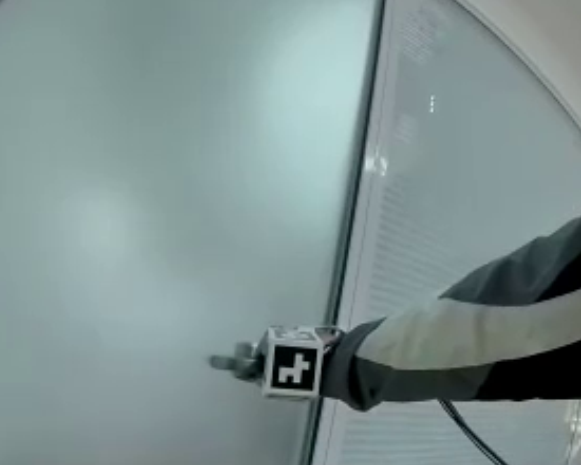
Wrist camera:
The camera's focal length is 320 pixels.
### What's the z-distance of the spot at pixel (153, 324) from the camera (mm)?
It's 475 millimetres away.

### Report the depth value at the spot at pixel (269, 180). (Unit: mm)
Looks like 607 millimetres.

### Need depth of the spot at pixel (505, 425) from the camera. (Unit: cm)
It's roughly 67.9 centimetres from the lens.

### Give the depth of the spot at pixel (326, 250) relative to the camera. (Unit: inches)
That's 24.1 inches.

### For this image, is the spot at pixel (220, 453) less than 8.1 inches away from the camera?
No.

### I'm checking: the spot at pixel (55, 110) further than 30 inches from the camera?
No.

